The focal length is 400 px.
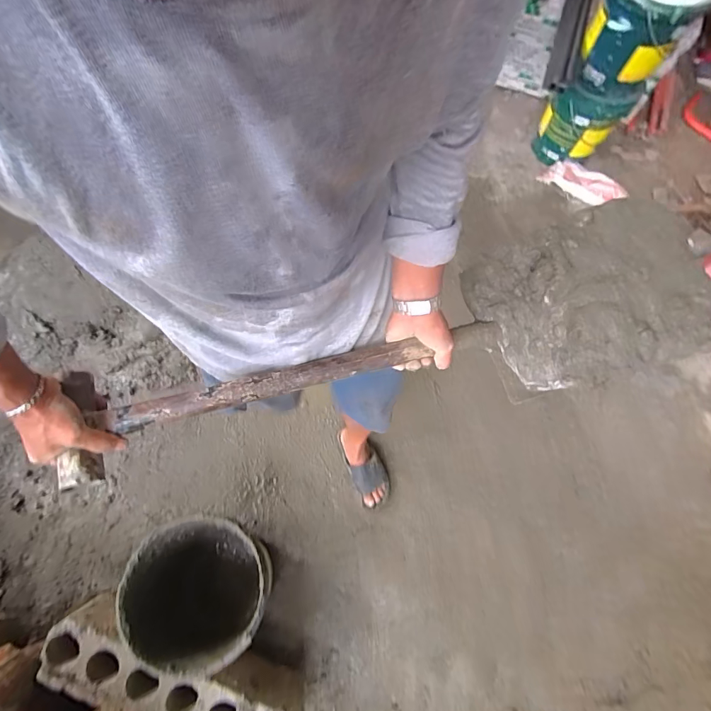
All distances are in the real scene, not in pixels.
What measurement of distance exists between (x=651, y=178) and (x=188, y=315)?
2.204m

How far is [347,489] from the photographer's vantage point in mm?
1235

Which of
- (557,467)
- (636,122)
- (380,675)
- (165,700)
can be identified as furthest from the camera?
(636,122)

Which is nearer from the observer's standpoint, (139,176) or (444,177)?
(139,176)

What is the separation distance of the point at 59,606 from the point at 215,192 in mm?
1421

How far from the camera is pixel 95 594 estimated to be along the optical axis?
1.092 metres

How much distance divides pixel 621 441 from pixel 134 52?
5.124 ft

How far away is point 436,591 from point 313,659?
398mm

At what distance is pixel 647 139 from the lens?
1929 millimetres

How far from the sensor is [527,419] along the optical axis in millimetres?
1346

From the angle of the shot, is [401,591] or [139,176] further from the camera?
[401,591]

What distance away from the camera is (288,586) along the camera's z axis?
44.01 inches

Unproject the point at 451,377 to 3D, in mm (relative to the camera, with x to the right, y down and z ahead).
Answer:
(334, 79, 1407)

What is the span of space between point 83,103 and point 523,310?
560mm

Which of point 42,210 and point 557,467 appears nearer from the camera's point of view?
point 42,210

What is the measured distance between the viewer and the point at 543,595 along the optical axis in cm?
115.4

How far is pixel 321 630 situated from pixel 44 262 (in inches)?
68.34

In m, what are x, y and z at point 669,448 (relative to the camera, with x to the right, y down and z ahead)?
(1.025, 0.306, 1.342)

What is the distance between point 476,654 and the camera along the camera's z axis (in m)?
1.119

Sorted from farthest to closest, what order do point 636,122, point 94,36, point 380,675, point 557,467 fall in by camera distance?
1. point 636,122
2. point 557,467
3. point 380,675
4. point 94,36

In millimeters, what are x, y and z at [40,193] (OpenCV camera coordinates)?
(-162, -83, 197)

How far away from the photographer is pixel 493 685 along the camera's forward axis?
43.27 inches

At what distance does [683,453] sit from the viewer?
4.426ft
